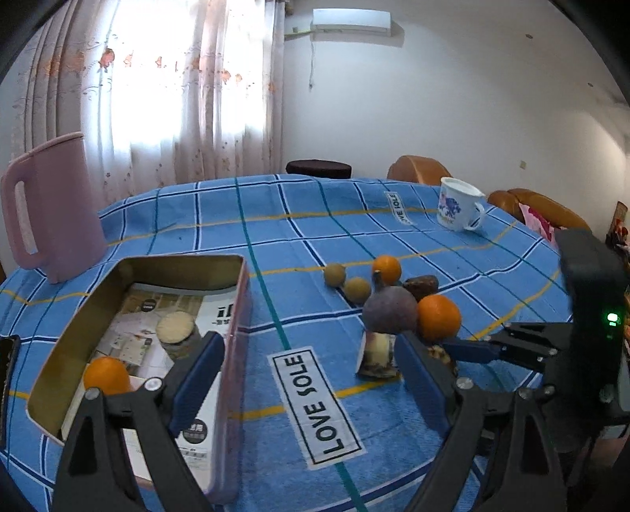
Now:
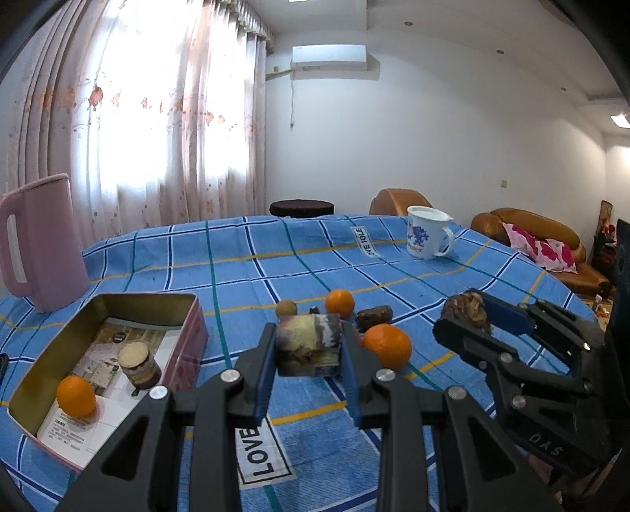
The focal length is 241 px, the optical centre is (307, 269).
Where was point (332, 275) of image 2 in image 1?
[371, 239]
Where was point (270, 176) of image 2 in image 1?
[287, 135]
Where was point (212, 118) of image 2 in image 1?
[230, 76]
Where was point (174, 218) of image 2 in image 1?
[190, 177]
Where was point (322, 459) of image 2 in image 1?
[388, 430]
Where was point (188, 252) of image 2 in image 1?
[217, 210]
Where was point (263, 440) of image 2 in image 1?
[330, 415]
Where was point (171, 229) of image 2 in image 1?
[197, 186]
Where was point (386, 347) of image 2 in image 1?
[443, 318]
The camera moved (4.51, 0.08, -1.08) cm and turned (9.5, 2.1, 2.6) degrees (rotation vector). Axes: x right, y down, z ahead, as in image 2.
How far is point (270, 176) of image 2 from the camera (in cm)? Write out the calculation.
Same point in image 1: (287, 135)
Lens distortion: too large to triangulate
Depth ≈ 252.1 cm
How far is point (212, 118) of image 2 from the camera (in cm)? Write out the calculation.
Same point in image 1: (230, 76)
Lens distortion: too large to triangulate
Depth ≈ 144.2 cm
